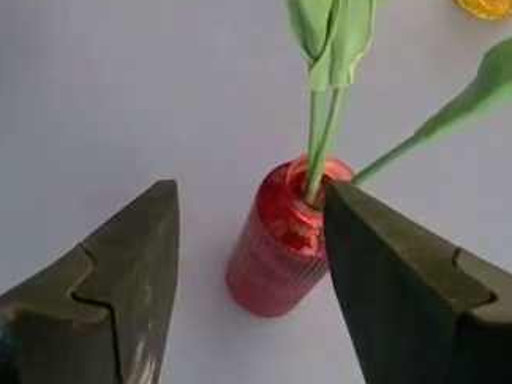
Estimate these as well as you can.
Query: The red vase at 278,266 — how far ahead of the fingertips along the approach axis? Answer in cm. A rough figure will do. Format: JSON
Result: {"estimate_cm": 11}
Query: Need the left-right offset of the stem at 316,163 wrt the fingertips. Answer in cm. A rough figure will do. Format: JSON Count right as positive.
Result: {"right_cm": 4}
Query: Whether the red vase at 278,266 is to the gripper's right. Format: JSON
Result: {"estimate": true}
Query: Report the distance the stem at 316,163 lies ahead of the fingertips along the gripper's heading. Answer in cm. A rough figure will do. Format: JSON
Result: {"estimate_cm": 10}
